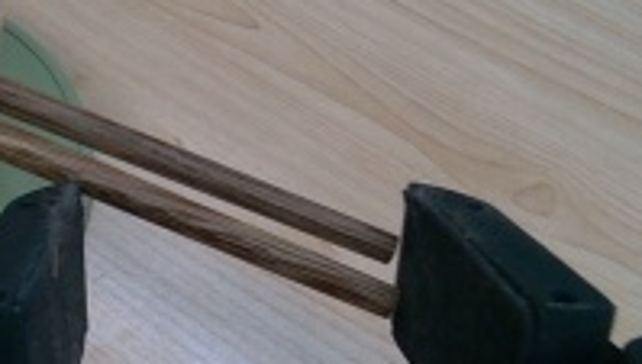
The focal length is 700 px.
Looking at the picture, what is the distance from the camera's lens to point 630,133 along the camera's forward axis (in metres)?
0.249

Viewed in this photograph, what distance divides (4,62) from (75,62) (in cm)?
2.1

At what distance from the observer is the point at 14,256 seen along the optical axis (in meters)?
0.075

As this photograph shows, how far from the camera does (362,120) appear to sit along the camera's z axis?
0.733 feet

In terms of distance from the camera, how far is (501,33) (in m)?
0.268

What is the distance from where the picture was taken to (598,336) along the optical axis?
76 millimetres

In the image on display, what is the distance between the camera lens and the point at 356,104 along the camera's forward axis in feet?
0.746

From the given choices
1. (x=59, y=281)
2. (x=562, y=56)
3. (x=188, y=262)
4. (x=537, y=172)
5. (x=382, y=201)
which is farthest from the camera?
(x=562, y=56)

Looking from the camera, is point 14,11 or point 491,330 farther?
point 14,11

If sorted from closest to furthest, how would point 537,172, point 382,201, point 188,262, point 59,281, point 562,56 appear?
point 59,281
point 188,262
point 382,201
point 537,172
point 562,56

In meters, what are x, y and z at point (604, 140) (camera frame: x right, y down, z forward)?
(0.088, -0.013, 0.244)

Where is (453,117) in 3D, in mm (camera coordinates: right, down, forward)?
(40, -20, 234)

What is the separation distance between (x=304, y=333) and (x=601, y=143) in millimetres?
125

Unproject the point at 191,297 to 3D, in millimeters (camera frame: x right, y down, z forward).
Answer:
(-32, 29, 170)

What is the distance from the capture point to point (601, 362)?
0.253ft

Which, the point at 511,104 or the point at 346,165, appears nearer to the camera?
the point at 346,165

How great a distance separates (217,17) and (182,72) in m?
0.030

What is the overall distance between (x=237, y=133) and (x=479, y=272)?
132 mm

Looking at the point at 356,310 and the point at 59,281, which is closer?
the point at 59,281

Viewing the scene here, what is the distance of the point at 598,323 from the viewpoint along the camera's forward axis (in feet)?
0.249

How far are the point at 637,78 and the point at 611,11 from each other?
0.036 m

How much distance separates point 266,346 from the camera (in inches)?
6.59

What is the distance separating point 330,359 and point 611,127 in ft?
0.439
